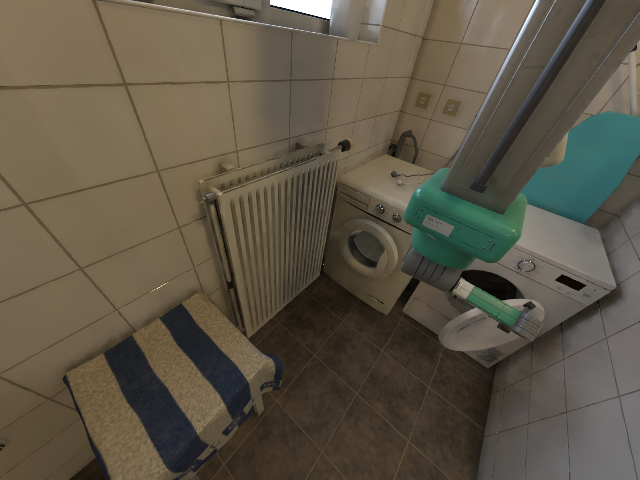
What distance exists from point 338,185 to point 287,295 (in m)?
0.72

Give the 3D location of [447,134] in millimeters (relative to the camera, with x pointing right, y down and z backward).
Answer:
(865, -716, -1547)

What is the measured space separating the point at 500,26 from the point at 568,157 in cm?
76.6

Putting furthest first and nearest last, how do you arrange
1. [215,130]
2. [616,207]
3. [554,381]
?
1. [616,207]
2. [554,381]
3. [215,130]

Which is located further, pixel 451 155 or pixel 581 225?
pixel 451 155

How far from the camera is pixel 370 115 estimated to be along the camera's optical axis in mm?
1369

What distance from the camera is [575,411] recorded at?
0.82 meters

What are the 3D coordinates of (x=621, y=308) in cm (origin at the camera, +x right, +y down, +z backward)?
(117.1, 26.6, -88.6)

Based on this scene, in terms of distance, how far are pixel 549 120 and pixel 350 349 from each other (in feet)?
4.72

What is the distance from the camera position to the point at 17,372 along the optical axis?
23.78 inches

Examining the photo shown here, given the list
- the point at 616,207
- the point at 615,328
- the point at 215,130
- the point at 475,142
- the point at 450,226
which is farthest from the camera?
the point at 616,207

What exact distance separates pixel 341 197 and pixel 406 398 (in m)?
1.21

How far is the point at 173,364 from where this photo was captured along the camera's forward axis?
0.74 meters

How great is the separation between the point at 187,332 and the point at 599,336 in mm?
1586

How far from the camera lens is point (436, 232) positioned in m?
0.42

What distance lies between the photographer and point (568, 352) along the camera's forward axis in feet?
3.28

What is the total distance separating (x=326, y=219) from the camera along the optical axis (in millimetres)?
1234

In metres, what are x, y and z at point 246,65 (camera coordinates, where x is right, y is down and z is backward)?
(-0.217, -0.516, -0.674)

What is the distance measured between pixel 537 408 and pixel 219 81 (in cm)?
172.0

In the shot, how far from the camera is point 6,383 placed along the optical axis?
0.60m

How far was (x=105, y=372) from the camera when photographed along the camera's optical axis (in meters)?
0.70

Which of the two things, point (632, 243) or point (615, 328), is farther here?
point (632, 243)

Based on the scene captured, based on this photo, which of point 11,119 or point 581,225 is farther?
point 581,225
